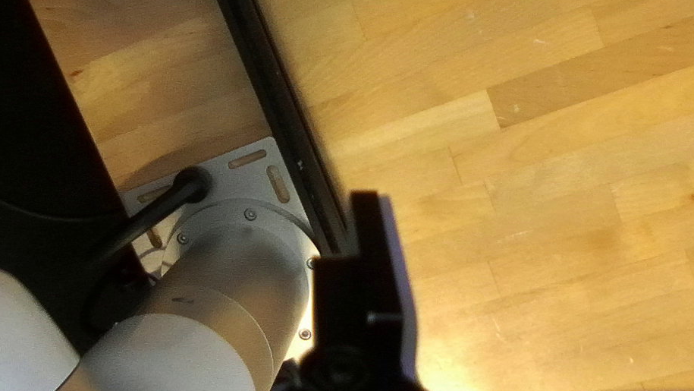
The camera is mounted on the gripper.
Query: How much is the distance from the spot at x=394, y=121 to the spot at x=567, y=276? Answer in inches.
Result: 6.1 inches.
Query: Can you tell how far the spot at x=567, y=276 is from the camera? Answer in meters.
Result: 0.548 meters.
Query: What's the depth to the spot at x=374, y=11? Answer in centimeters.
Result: 51.4 centimeters.
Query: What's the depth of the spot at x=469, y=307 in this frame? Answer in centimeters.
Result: 56.6 centimeters.
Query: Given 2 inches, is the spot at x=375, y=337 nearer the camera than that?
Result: No.
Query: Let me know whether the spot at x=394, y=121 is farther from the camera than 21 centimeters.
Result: Yes.
